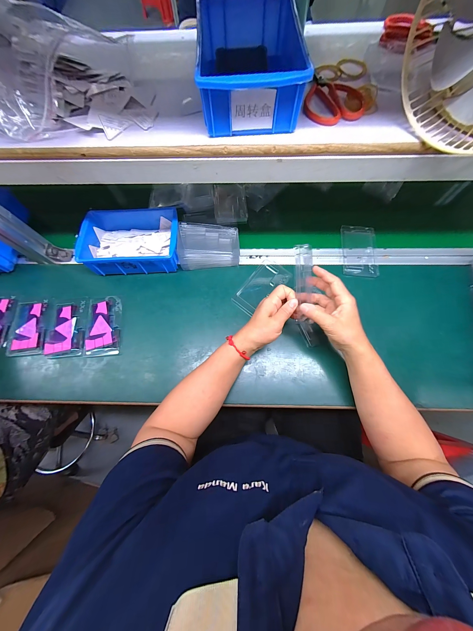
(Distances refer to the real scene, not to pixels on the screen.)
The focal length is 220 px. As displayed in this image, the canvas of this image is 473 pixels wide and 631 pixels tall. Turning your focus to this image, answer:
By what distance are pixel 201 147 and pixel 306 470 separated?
0.436m

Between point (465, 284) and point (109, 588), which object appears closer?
point (109, 588)

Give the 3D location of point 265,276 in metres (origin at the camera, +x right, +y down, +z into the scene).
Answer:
(0.064, -0.086, 0.489)

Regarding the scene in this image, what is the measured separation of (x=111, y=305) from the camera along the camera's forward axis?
468mm

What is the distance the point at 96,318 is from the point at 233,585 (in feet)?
1.542

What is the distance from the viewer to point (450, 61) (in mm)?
245

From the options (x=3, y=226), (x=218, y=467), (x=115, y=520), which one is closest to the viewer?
(x=115, y=520)

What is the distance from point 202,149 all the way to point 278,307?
10.01 inches

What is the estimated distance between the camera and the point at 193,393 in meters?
0.356

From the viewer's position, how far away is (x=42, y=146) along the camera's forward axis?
0.309m

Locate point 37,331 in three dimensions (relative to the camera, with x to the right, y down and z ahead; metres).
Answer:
(-0.413, 0.034, 0.457)

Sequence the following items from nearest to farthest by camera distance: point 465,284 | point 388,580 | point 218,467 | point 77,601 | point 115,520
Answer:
point 77,601 → point 388,580 → point 115,520 → point 218,467 → point 465,284

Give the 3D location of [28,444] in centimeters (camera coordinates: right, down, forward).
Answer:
(-53.1, 32.9, 55.9)

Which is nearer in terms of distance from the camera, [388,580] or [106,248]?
[388,580]

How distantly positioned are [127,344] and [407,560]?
0.466 m

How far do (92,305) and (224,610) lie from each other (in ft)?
1.627

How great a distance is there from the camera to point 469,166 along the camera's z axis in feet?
1.054

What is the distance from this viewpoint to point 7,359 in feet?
1.532

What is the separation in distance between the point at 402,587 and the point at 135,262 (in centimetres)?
53.4

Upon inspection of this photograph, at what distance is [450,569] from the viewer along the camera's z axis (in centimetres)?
14.1

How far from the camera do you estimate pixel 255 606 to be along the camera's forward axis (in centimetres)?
13.1

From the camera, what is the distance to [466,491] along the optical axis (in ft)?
0.825

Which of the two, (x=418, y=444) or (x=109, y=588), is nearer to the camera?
(x=109, y=588)
